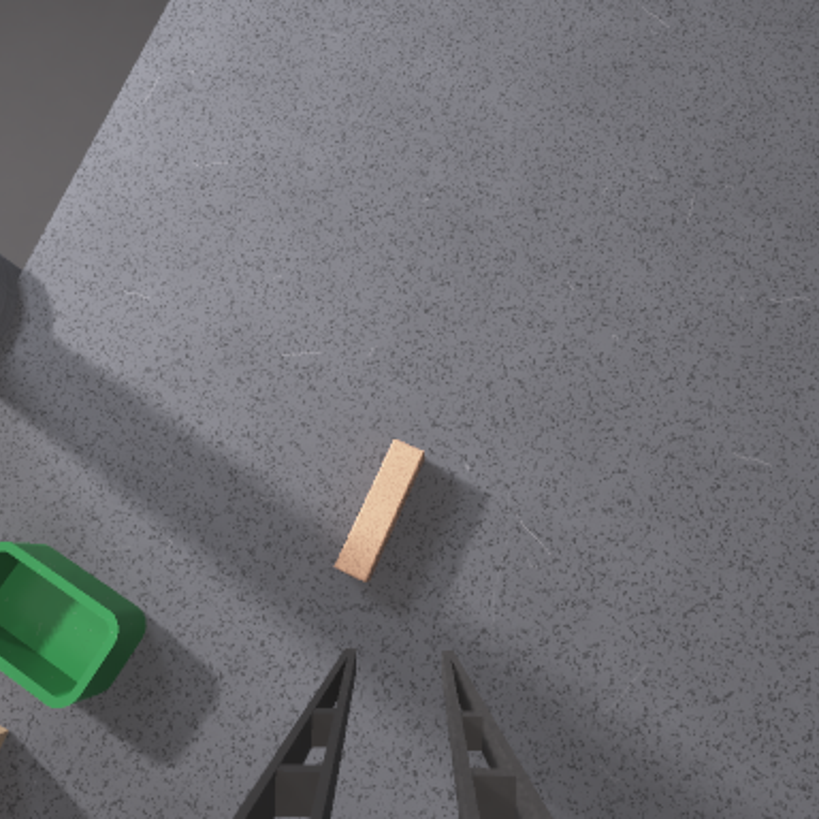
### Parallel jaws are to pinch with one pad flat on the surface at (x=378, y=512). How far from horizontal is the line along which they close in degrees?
roughly 90°

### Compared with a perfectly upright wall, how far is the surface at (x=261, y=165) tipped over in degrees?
roughly 90°

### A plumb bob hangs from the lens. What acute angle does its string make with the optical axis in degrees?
roughly 16°

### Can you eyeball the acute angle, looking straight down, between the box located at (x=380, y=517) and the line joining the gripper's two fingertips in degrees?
roughly 67°

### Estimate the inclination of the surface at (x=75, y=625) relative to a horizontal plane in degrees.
roughly 0°

